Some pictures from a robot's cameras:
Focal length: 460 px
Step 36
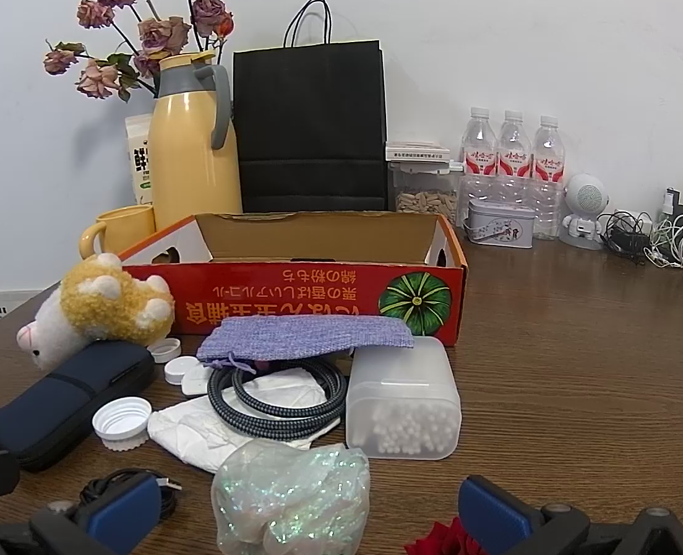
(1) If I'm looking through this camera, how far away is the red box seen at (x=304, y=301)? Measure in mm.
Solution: 379 millimetres
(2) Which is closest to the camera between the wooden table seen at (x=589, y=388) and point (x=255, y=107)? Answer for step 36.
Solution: The wooden table seen at (x=589, y=388)
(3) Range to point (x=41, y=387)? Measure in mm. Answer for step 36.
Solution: 276 millimetres
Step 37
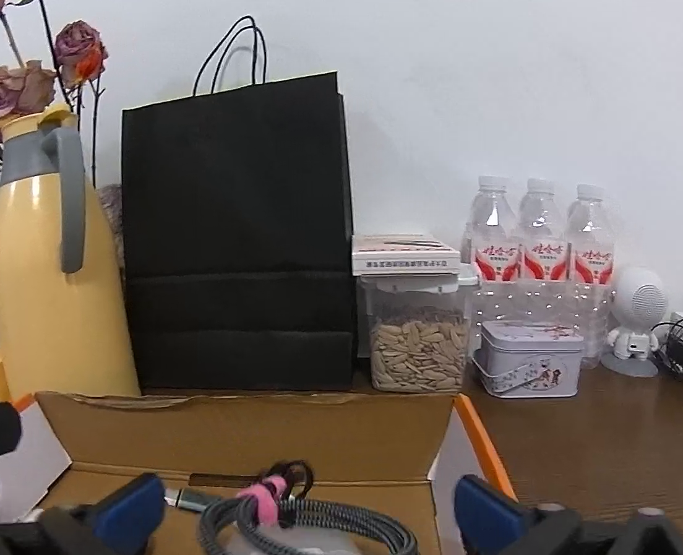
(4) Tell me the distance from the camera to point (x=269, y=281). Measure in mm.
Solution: 466 millimetres
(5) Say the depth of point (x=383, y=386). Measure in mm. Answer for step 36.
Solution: 249 millimetres
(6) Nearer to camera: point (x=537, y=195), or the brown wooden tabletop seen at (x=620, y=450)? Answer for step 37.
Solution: The brown wooden tabletop seen at (x=620, y=450)
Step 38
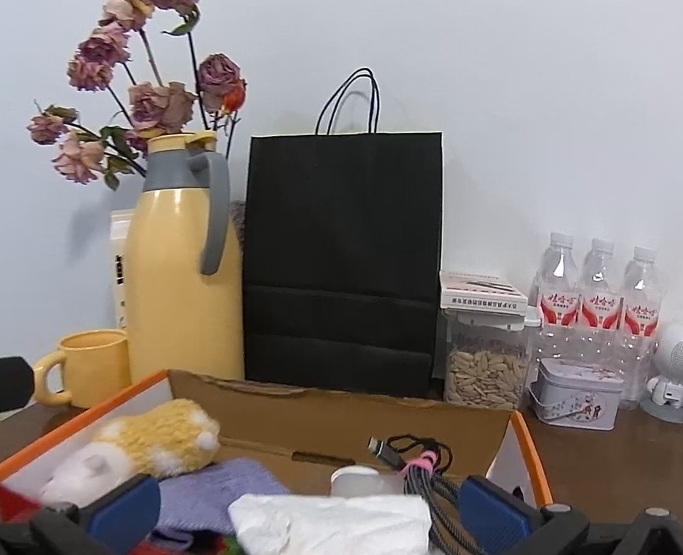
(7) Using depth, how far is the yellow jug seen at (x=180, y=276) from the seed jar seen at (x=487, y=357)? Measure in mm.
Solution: 353 millimetres
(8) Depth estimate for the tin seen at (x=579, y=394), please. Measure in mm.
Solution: 480 millimetres
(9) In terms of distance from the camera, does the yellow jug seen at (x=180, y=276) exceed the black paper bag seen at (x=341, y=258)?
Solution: No
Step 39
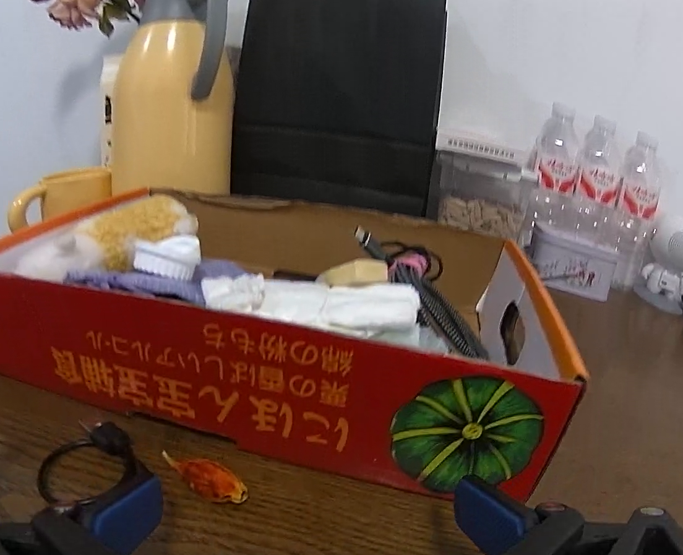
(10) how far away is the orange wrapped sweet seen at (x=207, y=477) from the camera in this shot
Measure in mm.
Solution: 163 millimetres
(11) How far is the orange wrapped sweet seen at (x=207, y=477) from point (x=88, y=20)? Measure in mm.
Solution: 605 millimetres
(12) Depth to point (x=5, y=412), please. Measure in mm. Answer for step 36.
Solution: 248 millimetres
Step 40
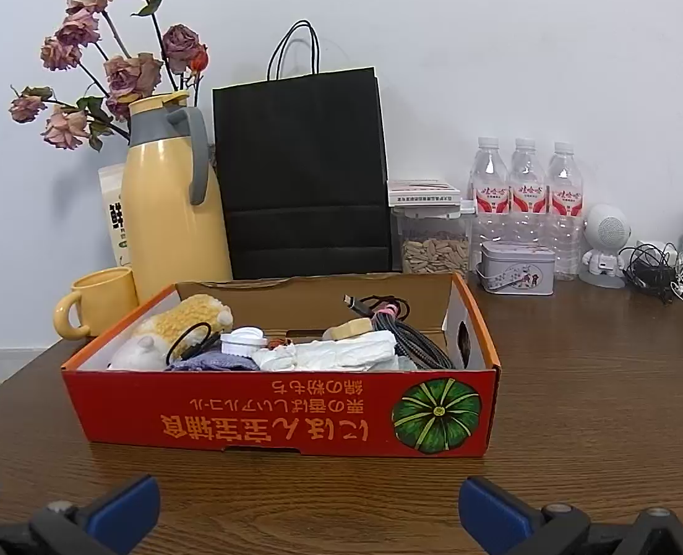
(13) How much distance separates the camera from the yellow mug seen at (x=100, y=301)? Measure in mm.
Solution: 569 millimetres
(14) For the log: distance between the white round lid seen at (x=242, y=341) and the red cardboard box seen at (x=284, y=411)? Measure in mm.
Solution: 99 millimetres
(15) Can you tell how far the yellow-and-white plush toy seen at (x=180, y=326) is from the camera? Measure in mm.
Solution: 395 millimetres
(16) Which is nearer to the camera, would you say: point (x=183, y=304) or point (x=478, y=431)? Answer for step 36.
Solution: Point (x=478, y=431)
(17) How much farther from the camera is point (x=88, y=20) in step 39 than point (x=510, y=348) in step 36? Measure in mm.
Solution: 98 millimetres
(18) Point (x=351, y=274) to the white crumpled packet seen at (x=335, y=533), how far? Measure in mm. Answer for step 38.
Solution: 383 millimetres
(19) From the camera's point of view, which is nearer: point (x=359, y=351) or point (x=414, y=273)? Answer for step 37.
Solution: Point (x=414, y=273)
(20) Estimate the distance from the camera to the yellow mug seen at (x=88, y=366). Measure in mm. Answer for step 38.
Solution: 470 millimetres
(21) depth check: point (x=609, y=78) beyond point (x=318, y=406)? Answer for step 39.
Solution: Yes
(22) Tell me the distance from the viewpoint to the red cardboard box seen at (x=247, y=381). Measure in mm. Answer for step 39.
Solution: 175 millimetres
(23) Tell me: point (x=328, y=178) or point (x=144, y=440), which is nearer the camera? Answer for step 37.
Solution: Point (x=144, y=440)
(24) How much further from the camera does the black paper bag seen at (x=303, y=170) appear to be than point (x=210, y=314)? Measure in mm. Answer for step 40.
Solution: 266 millimetres
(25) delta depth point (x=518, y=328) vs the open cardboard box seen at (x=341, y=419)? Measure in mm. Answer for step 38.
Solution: 101 millimetres
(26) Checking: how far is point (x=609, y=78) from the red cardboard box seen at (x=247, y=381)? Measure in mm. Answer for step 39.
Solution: 638 millimetres
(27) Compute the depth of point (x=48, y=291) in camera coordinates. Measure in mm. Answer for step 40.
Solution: 922 millimetres
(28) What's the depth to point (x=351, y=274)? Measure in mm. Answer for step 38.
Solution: 565 millimetres
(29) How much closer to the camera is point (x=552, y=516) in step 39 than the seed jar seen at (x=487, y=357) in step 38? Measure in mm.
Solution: 434 millimetres
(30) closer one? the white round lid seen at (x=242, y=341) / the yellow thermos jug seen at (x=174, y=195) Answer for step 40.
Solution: The white round lid
